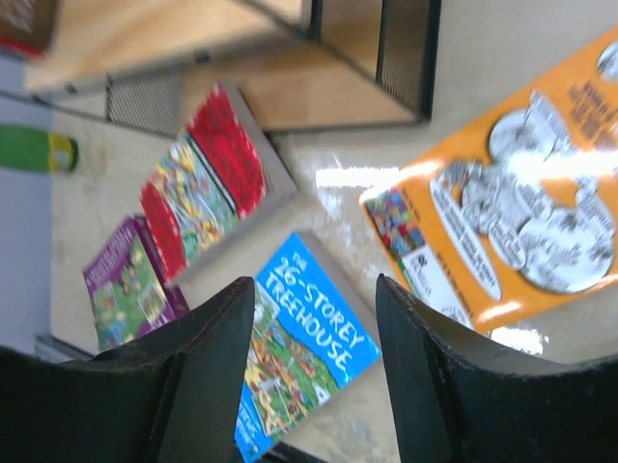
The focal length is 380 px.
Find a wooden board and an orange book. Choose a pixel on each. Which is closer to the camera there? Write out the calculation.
Wooden board: pixel (296, 87), depth ≈ 34.5 cm
Orange book: pixel (494, 227), depth ≈ 24.7 cm
Depths: 24.7 < 34.5
Closer to the camera: orange book
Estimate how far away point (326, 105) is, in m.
0.33
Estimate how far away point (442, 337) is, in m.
0.08
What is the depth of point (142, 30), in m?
0.22
